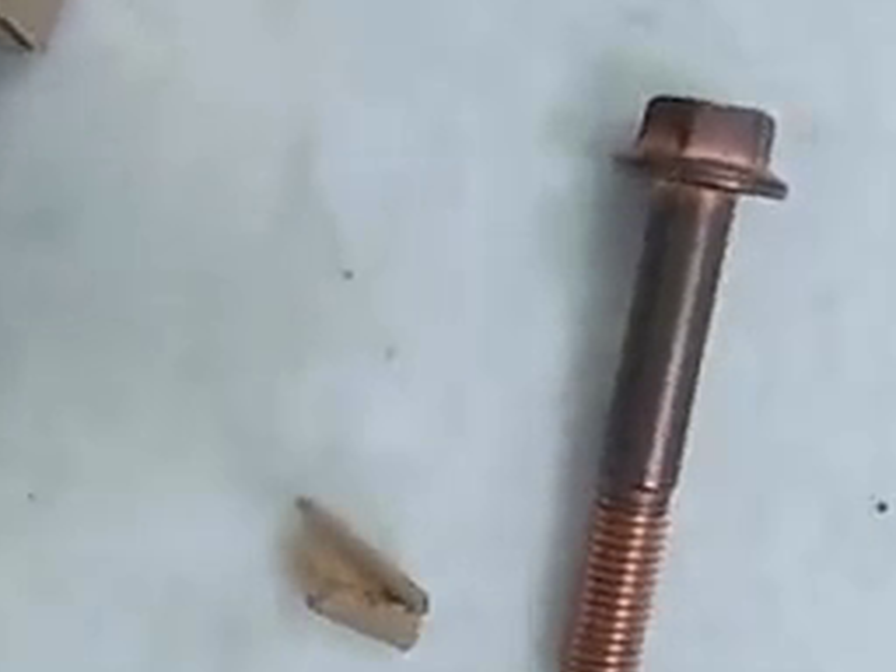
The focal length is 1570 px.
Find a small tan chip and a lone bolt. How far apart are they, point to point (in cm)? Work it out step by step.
Small tan chip: pixel (358, 575), depth ≈ 19.8 cm
Lone bolt: pixel (666, 393), depth ≈ 18.8 cm
Difference in the image plane ≈ 4.3 cm
Depth difference = 19.8 - 18.8 = 1.0 cm
Total distance = √(difference in the image plane² + depth difference²) = √(4.3² + 1.0²) = 4.4 cm
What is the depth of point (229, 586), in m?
0.198
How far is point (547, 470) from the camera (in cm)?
19.8
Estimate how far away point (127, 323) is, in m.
0.193
